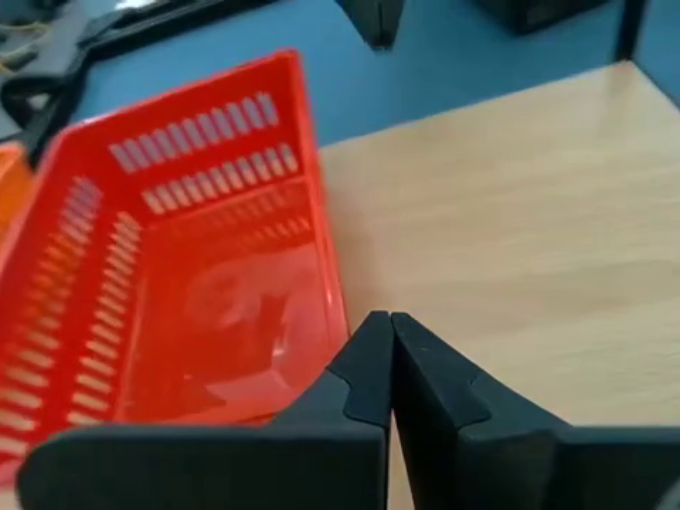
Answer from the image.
Operator: I need the depth offset of point column 17, row 313 relative to point column 636, row 366, please. (in millimeters)
Robot: Roughly 29 mm
Operator: What's the depth of point column 220, row 114 in this frame? (in millimeters)
Robot: Roughly 212 mm
Operator: Give the depth of point column 146, row 393 relative to the camera. (in millimeters)
Robot: Roughly 190 mm
Operator: Looking at this photo, is point column 557, row 339 or point column 451, row 444 farther from where the picture was taken?
Robot: Point column 557, row 339
Operator: Where along the depth axis is point column 626, row 163, counting from the camera? (in millimeters)
Robot: Roughly 183 mm
